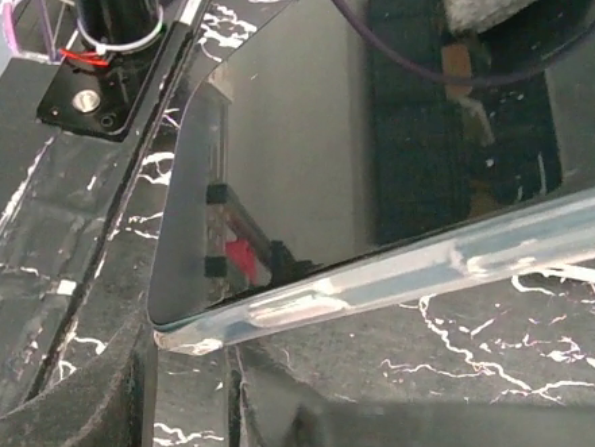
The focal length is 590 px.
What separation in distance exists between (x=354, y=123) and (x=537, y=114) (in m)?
0.032

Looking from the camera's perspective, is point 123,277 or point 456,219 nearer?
point 456,219

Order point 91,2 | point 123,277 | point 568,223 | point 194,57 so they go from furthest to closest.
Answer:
point 194,57, point 91,2, point 123,277, point 568,223

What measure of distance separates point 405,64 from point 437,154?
2.1cm

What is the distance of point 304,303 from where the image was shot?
86 millimetres

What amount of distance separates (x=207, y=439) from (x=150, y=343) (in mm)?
207

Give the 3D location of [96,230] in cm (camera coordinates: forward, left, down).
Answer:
(37.4, 13.3, 0.4)

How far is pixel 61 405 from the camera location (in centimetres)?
7.9

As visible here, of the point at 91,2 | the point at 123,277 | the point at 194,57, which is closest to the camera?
the point at 123,277

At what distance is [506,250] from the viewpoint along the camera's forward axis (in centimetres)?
6.6

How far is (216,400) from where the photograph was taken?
326 millimetres

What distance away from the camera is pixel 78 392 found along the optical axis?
0.086 metres

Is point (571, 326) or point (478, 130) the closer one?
point (478, 130)

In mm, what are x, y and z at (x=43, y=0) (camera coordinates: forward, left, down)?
(474, 212, -187)

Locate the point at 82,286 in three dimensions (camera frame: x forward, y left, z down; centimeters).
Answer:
(35.3, 13.5, 4.0)

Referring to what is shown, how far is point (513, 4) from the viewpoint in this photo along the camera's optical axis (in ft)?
0.249

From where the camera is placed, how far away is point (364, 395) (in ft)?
1.105

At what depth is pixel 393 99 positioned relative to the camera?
8.9cm

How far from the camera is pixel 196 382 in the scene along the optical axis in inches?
12.98

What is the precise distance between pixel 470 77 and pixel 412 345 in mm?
294

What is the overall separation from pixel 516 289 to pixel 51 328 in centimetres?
28.7

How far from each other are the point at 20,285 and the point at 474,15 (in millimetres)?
340

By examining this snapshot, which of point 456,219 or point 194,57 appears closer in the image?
point 456,219
